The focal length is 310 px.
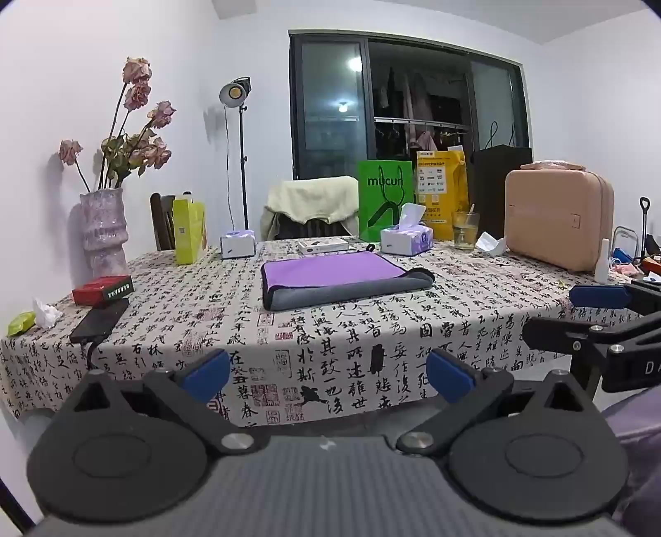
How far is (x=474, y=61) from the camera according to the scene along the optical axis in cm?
224.3

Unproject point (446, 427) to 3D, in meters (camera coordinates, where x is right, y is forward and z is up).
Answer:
(0.026, 0.059, -0.034)

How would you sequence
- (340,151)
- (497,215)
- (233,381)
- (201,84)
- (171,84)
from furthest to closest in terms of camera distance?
(340,151), (201,84), (171,84), (497,215), (233,381)

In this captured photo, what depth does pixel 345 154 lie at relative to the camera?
8.047ft

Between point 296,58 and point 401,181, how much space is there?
1.943 m

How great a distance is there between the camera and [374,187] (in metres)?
0.969

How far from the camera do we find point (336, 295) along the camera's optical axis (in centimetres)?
48.8

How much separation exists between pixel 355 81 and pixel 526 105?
5.858 ft

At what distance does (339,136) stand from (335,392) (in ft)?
7.897

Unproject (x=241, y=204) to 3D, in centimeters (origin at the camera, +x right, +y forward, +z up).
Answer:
(-61.1, 208.5, 49.6)

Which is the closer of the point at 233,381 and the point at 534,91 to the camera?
the point at 233,381

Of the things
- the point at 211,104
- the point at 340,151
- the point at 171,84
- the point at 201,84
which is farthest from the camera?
the point at 340,151

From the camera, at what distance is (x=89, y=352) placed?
32.8 centimetres

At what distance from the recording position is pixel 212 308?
1.539ft

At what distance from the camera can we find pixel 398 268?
64.7 centimetres

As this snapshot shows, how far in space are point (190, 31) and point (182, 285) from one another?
1.723 m

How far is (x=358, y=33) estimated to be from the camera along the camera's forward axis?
2.037 metres

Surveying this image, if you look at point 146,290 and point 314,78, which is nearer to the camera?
point 146,290

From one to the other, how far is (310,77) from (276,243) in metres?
1.927

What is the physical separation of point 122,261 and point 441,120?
3.652 metres

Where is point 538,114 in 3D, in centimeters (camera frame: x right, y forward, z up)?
(216.8, 231.9, 166.3)

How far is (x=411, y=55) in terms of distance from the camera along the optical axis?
2.455 m

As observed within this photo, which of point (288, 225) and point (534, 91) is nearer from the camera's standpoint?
point (288, 225)
